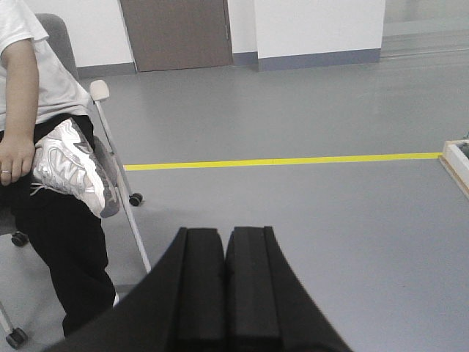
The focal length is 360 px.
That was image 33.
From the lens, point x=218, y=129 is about 2.3 m away.
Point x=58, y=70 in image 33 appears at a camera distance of 1.1 m.
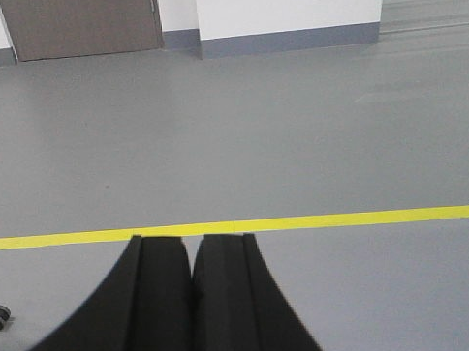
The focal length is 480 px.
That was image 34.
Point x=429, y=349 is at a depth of 1.1 m.
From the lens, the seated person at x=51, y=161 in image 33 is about 0.9 m away.
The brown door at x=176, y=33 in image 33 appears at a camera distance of 3.3 m.
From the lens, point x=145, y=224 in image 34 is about 1.5 m away.
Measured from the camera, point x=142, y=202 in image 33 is 1.7 m away.
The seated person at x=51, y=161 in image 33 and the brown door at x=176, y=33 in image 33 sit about 2.7 m from each other.
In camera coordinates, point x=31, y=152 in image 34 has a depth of 2.0 m.
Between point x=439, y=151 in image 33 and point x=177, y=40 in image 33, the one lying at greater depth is point x=177, y=40 in image 33.
